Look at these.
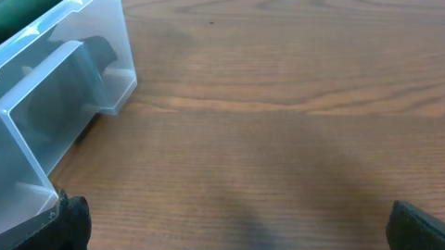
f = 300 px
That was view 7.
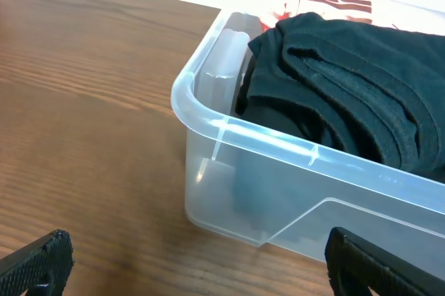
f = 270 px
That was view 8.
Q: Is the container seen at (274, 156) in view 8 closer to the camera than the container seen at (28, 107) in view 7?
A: Yep.
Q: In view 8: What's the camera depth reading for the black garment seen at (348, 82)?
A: 6.4 in.
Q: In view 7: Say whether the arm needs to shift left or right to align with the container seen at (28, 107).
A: Left.
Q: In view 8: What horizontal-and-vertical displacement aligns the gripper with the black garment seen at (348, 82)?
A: Right 3.8 in, up 1.5 in.
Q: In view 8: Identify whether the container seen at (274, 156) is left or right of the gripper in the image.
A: Right.
